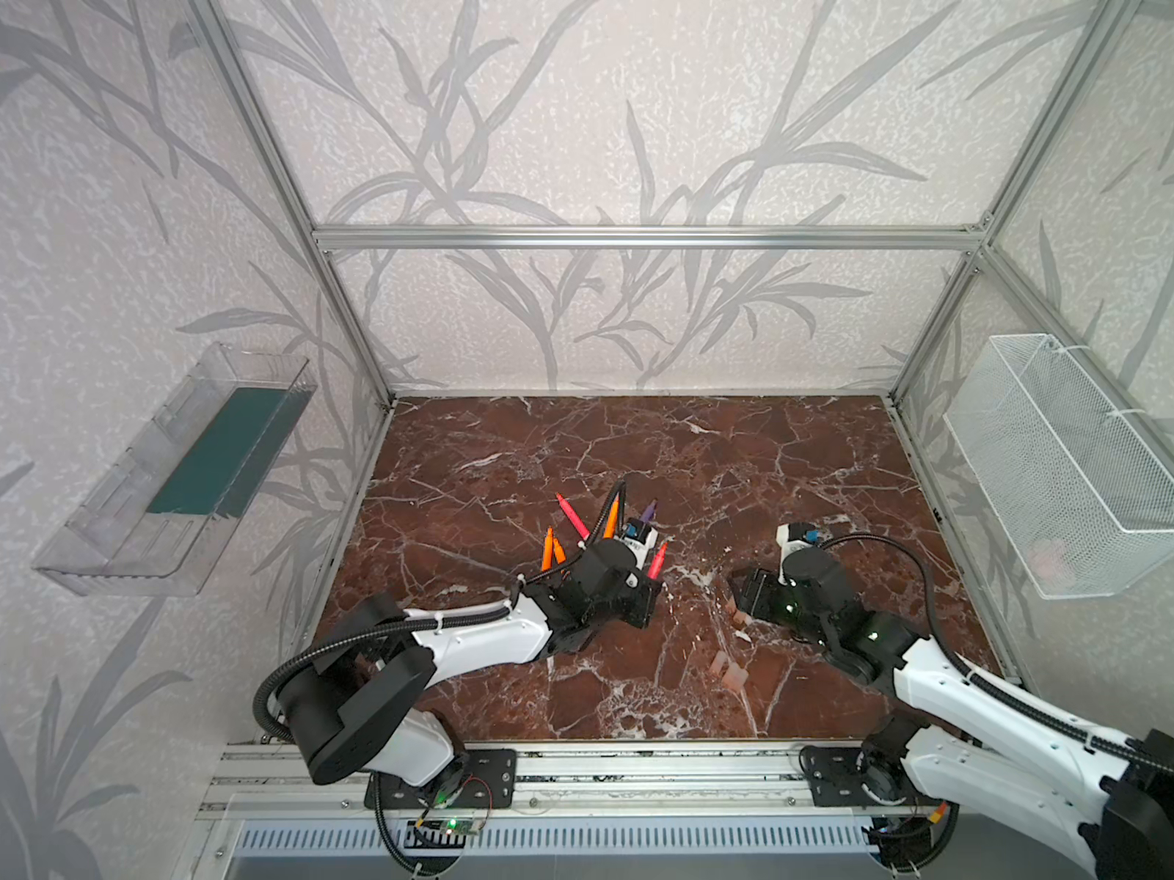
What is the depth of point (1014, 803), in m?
0.522
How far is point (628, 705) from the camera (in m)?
0.822
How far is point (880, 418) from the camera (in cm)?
121.1
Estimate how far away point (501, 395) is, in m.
1.246
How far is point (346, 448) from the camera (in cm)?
112.6
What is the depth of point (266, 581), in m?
0.879
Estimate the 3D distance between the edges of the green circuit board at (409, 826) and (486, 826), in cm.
10.0
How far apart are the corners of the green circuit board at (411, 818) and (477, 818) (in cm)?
8.5
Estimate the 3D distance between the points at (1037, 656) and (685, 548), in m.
0.590
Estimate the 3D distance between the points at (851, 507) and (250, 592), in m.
1.052
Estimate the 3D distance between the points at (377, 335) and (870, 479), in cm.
106.5
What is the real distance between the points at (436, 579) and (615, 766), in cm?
42.7
